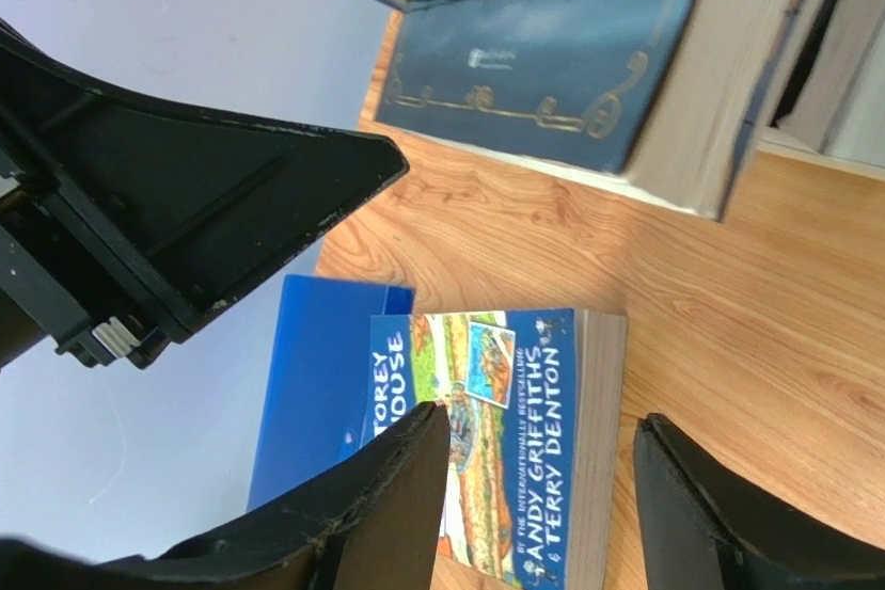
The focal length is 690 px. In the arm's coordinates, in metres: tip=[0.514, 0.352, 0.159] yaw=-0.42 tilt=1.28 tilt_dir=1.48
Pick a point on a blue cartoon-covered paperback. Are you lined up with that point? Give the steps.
Blue cartoon-covered paperback: pixel (487, 362)
Where the gripper would land, going straight down: (830, 461)
Error right in the picture: about -0.158 m
Error up in the picture: about 0.059 m
Picture right, in the arm's axes = (cos(yaw), sin(yaw)) = (cos(-0.42), sin(-0.42)) = (0.913, -0.408)
Picture up, in the arm's axes = (-sin(yaw), cos(yaw)) = (0.408, 0.913)
Move = error right * picture right + error up * picture up = -0.158 * (0.913, -0.408) + 0.059 * (0.408, 0.913) = (-0.120, 0.118) m
Target = tip + move = (0.514, 0.352) + (-0.120, 0.118) = (0.394, 0.470) m
Length of the move = sqrt((-0.120)^2 + 0.118^2) = 0.168 m
Lined up (within 0.02 m)? 0.168 >= 0.02, so no
